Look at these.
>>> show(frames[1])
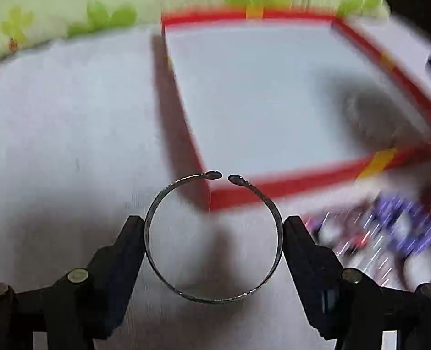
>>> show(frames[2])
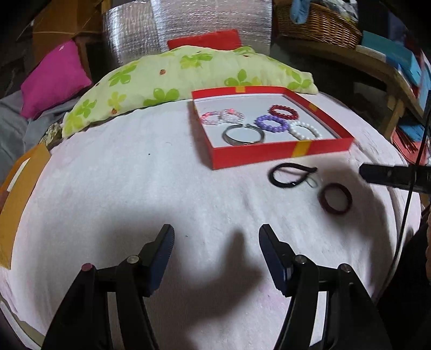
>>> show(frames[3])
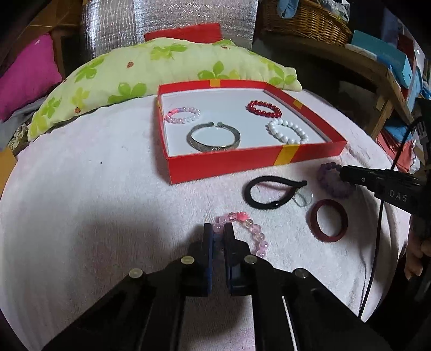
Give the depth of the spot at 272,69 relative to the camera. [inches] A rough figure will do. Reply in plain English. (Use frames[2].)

Maybe 16 in.

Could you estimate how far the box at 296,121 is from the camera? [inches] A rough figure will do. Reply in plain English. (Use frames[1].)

It's 9 in away.

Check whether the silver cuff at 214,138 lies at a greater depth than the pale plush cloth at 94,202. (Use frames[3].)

yes

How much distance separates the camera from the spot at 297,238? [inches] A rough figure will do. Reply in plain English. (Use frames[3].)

5 in.

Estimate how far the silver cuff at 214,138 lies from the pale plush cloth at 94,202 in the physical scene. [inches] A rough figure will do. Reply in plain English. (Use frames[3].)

About 6 in apart.

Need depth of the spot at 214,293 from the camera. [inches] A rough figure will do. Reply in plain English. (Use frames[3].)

4 in.

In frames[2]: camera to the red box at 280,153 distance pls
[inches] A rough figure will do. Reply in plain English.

Around 8 in.

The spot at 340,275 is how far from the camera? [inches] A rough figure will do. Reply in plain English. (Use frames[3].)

4 in from the camera.

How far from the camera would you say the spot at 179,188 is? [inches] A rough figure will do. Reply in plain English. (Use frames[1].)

The depth is 8 in.

